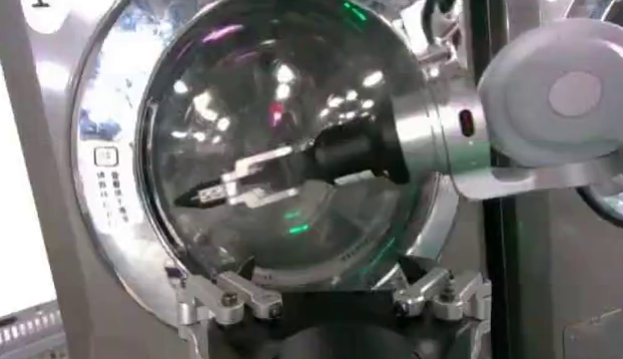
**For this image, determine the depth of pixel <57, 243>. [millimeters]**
It's about 495 millimeters away.

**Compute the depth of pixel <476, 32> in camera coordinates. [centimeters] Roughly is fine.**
I'd say 55 centimeters.

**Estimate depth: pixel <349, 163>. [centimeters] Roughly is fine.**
It's roughly 26 centimeters from the lens.

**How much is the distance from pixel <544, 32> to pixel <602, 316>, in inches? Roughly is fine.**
Just about 24 inches.

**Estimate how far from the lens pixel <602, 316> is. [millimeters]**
Around 572 millimeters.

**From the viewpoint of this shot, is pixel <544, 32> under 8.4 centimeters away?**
no

